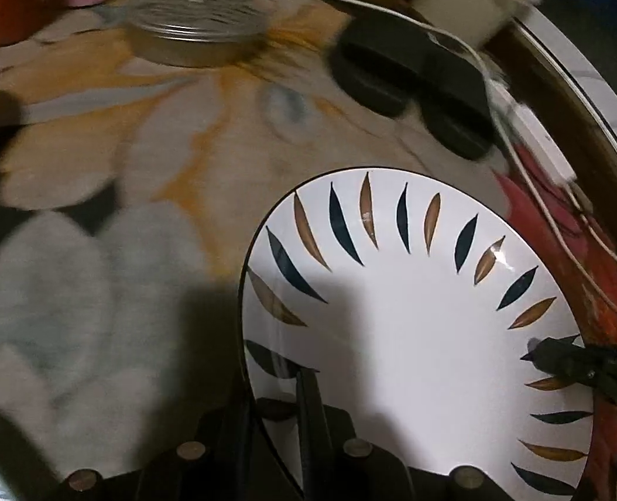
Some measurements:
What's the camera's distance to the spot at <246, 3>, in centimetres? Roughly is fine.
I'd estimate 29 centimetres.
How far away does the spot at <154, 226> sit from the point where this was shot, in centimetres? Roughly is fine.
The spot at <154, 226> sits about 19 centimetres away.
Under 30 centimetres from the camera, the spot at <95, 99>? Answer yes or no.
yes
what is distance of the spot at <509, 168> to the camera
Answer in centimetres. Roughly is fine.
Close to 39 centimetres.
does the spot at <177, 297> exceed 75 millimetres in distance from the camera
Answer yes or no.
yes
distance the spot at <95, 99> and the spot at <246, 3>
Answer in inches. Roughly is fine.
Approximately 7 inches.
